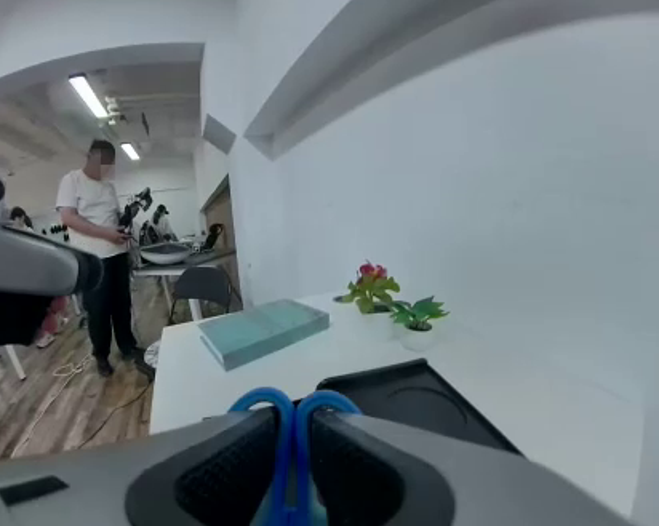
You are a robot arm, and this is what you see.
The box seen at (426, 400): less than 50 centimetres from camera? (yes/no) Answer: yes
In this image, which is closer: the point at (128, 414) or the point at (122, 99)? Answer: the point at (128, 414)
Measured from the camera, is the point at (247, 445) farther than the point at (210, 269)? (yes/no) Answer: no
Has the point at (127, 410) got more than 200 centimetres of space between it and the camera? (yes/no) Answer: no
